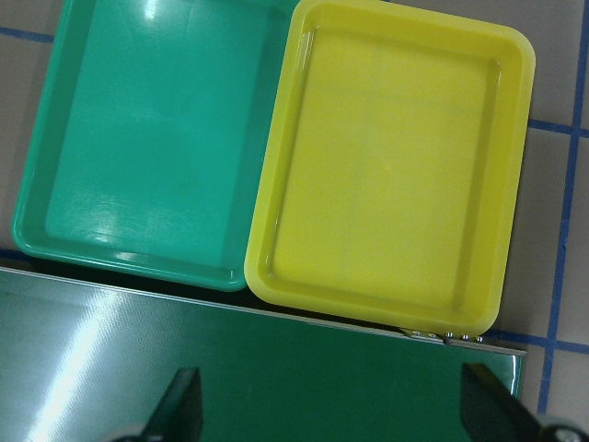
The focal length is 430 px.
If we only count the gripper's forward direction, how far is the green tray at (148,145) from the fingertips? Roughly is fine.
Roughly 31 centimeters
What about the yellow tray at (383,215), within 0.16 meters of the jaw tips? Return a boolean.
False
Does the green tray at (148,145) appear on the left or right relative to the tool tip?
Left
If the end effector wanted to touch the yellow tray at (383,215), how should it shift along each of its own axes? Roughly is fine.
8 centimeters right; 3 centimeters up; 31 centimeters forward
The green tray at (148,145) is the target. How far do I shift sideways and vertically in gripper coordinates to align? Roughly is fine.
17 centimeters left; 11 centimeters up
